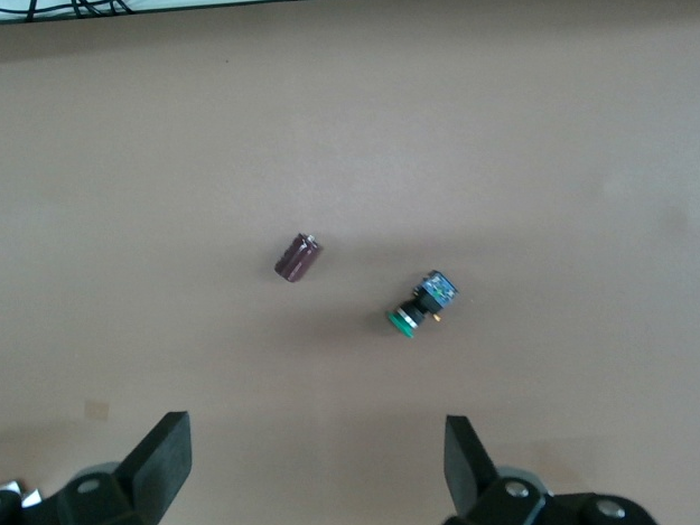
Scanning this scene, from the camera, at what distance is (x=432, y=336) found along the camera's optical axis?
518 millimetres

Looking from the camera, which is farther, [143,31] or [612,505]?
[143,31]

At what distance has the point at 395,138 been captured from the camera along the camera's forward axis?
491 millimetres

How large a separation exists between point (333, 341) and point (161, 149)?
0.299 m

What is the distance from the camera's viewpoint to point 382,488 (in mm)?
542

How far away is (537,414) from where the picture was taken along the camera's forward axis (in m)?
0.528

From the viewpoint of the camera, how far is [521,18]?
1.557ft

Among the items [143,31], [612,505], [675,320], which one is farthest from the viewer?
[675,320]

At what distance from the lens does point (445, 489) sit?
0.542 m

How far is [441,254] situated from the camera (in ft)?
1.659

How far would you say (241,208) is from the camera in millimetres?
502

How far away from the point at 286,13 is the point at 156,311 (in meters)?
0.373

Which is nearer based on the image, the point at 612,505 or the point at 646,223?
the point at 612,505

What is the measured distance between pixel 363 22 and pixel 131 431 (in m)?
0.560

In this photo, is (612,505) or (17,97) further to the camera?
(17,97)

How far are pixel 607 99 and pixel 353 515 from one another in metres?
0.585

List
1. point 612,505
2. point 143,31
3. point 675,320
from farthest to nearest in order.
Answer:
point 675,320 > point 143,31 > point 612,505

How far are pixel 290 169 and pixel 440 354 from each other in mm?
281

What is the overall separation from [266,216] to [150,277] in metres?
0.157

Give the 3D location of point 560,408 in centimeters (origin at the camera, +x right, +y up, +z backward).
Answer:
(25.9, -17.9, -52.7)

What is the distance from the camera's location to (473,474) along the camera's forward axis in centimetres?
11.3

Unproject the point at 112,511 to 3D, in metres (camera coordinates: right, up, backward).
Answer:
(-0.054, -0.057, -0.097)

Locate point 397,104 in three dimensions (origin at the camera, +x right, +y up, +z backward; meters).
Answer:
(0.053, 0.177, -0.487)
